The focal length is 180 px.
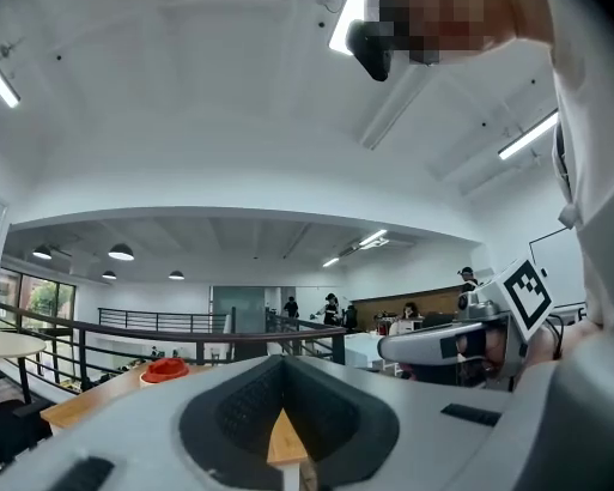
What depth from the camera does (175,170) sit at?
1.618 metres

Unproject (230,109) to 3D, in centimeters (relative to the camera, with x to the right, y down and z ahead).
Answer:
(-96.9, -190.0, 206.5)

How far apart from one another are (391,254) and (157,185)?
626.0 centimetres

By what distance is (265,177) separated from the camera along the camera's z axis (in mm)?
1916

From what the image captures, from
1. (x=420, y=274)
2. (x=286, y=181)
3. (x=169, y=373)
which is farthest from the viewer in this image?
(x=420, y=274)

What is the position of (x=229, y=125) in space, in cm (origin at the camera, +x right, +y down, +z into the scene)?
(-95.8, -161.5, 204.2)

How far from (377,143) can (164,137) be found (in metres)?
2.929

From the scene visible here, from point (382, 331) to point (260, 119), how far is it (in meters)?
6.161

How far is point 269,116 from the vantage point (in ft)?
7.430

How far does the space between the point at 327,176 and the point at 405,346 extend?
7.459 ft

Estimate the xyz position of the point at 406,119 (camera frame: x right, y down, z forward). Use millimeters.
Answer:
(1501, -1873, 2322)

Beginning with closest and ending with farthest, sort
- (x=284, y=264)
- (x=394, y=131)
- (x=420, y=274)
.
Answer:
(x=394, y=131), (x=420, y=274), (x=284, y=264)

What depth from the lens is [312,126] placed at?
96.74 inches

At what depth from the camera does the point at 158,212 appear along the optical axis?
4.878ft

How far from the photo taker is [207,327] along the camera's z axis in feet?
19.776

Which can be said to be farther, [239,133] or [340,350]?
[239,133]

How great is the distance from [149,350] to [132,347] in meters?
0.792

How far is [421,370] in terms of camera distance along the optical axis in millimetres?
150

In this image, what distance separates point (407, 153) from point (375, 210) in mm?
1628

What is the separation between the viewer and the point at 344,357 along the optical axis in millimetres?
1556

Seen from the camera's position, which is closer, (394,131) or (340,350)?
(340,350)

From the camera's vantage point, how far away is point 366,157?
8.573 feet
